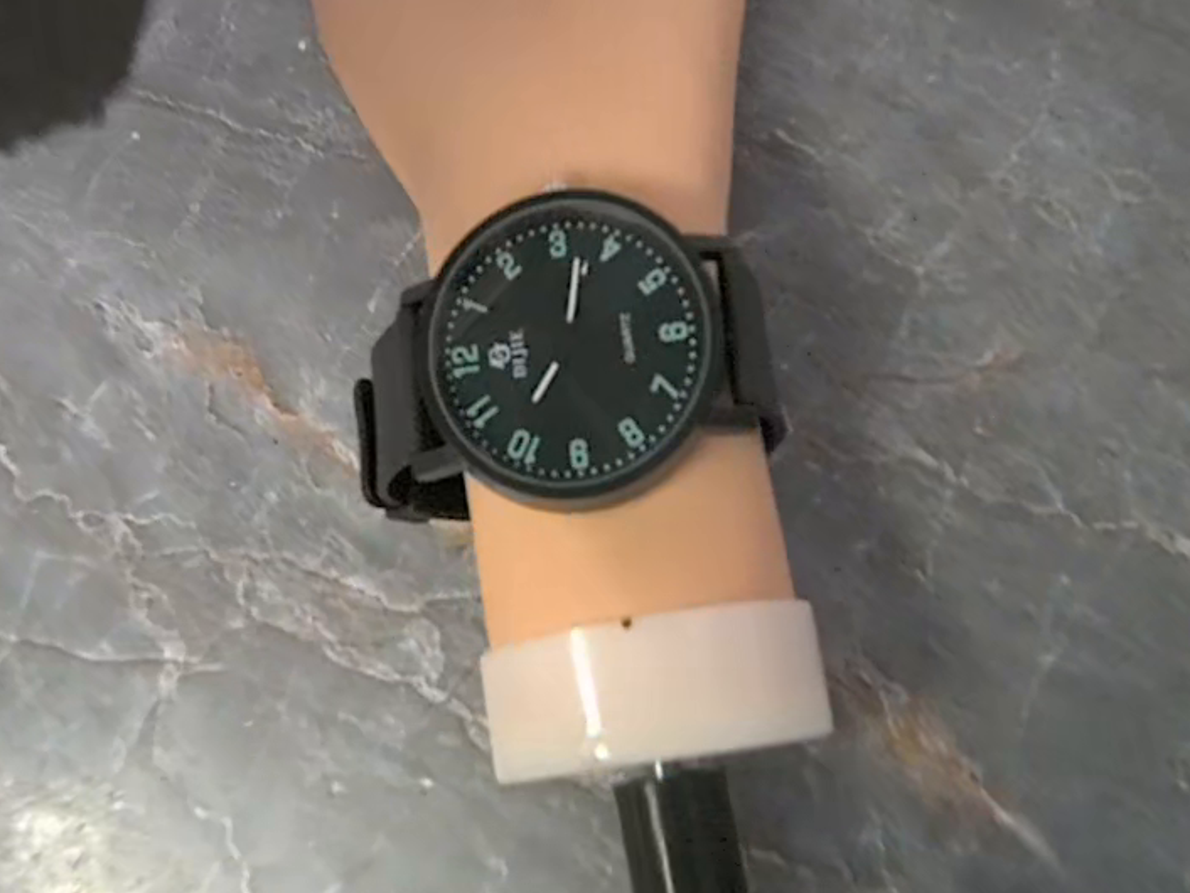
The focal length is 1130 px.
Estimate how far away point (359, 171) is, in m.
0.22
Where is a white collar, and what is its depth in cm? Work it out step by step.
Location: (659, 688)
Opposite edges: (488, 723), (822, 664)
Size in pixels = √((822 − 488)² + (723 − 664)²) = 339 px
Actual size ≈ 4.4 cm
Distance = focal length × actual size / size in pixels = 1130 × 4.4 / 339 = 14.7 cm
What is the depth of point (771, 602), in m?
0.15
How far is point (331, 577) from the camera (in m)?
0.20
